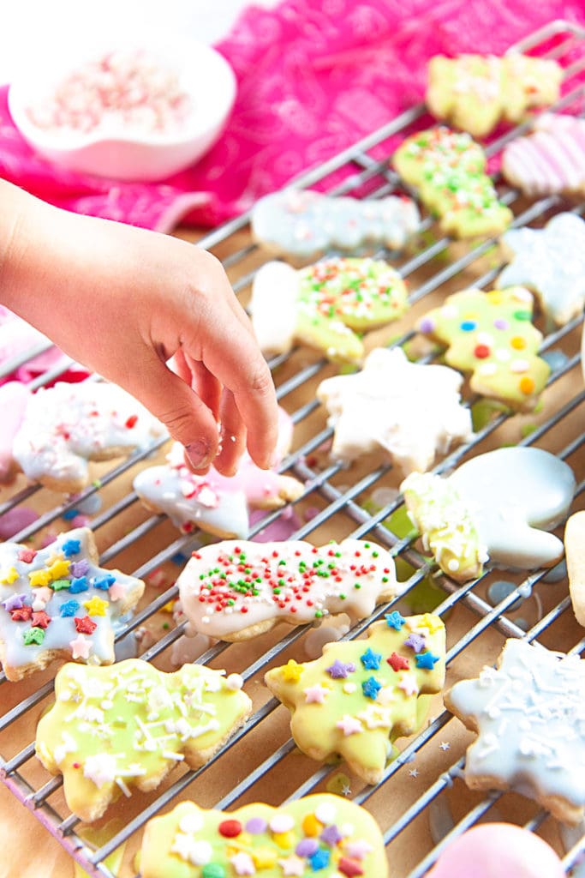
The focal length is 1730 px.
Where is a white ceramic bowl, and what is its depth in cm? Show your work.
Pixel: (123, 143)
Edge pixels: (13, 118), (232, 103)
Size in the image = sqrt((232 - 13)^2 + (118 - 103)^2) = 220 px
Physical size: about 8.9 cm
Distance from the camera = focal length * physical size / size in the image = 1730 * 8.9 / 220 = 70.0 cm
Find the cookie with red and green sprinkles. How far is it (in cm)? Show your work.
Pixel: (283, 585)
Edge pixels: (181, 595), (395, 573)
Size in the image = sqrt((395 - 181)^2 + (595 - 573)^2) = 215 px
Physical size: about 7.0 cm
Distance from the camera = focal length * physical size / size in the image = 1730 * 7.0 / 215 = 56.3 cm
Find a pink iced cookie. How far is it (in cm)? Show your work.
Pixel: (218, 490)
Edge pixels: (143, 502), (297, 480)
Size in the image = sqrt((297 - 143)^2 + (502 - 480)^2) = 156 px
Physical size: about 5.4 cm
Distance from the camera = focal length * physical size / size in the image = 1730 * 5.4 / 156 = 59.9 cm
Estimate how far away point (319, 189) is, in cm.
71.9
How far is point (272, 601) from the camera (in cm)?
56.2
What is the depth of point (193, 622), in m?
0.563
